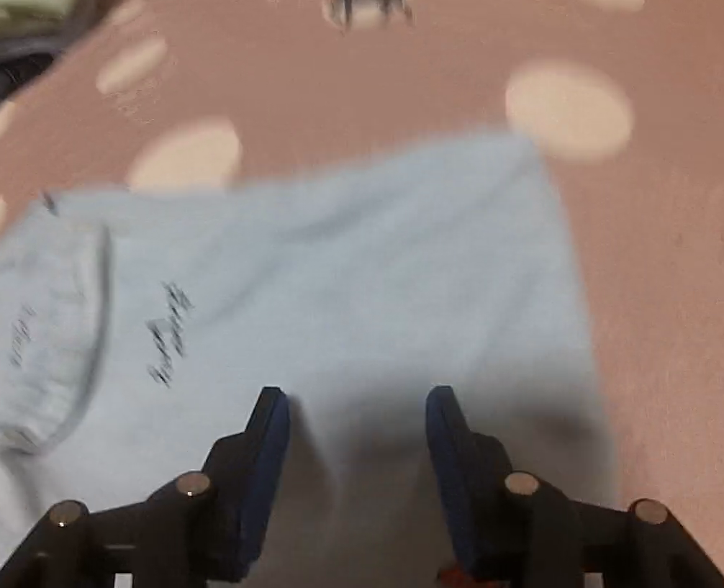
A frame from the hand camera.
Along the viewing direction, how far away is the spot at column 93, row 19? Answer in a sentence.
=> The z-distance from the camera to the spot at column 93, row 19 is 390 mm.
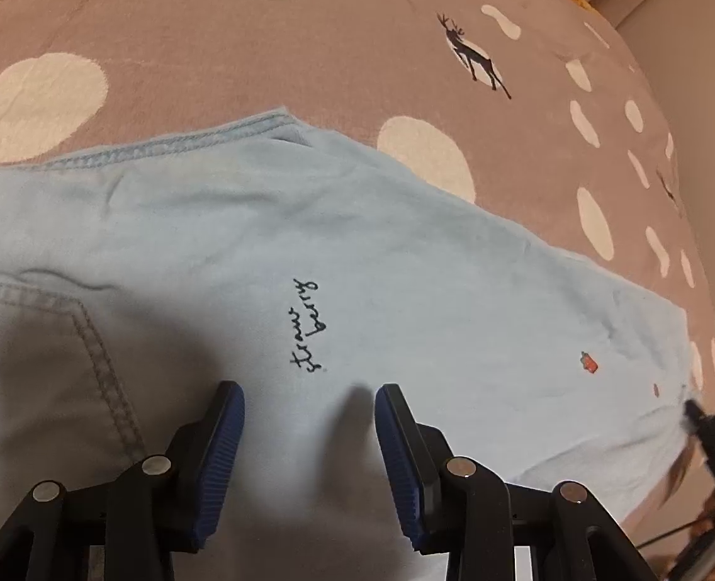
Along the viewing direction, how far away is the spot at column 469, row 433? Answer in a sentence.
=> The z-distance from the camera to the spot at column 469, row 433 is 150 mm.
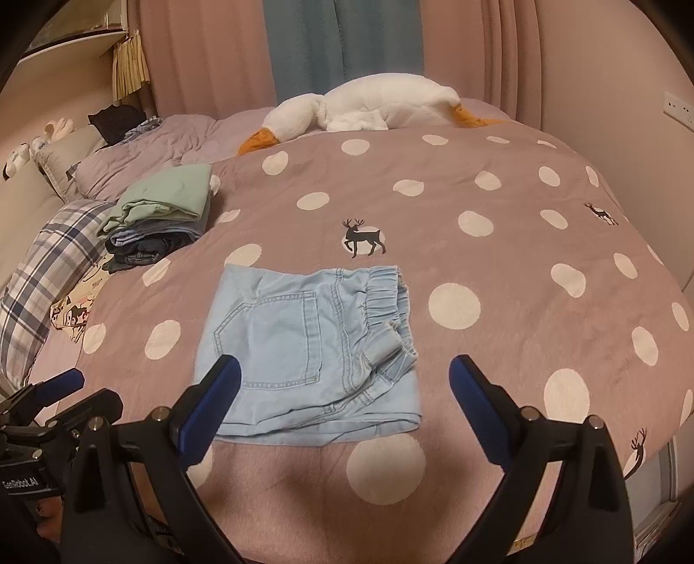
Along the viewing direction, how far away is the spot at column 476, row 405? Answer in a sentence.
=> The z-distance from the camera to the spot at column 476, row 405 is 84 mm.
